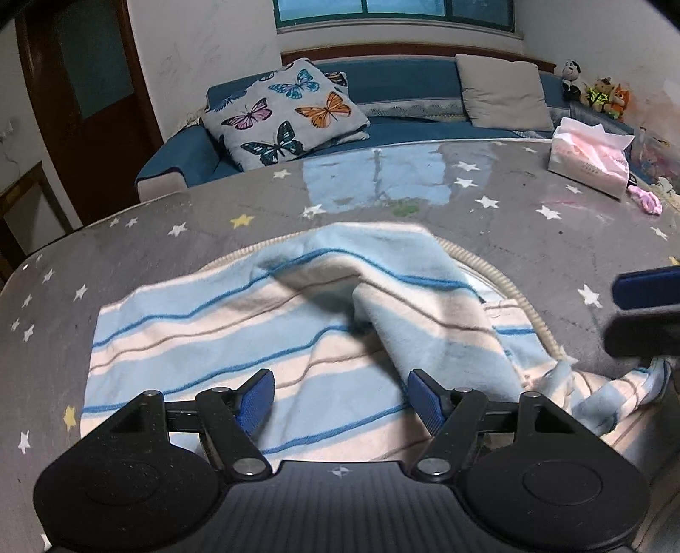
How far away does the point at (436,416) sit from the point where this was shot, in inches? 4.1
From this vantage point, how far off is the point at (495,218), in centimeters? 27.2
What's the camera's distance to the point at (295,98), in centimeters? 116.4
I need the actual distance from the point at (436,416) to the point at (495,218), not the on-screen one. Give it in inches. 9.3
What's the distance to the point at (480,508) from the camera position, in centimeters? 4.5
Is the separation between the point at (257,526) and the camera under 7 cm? Yes
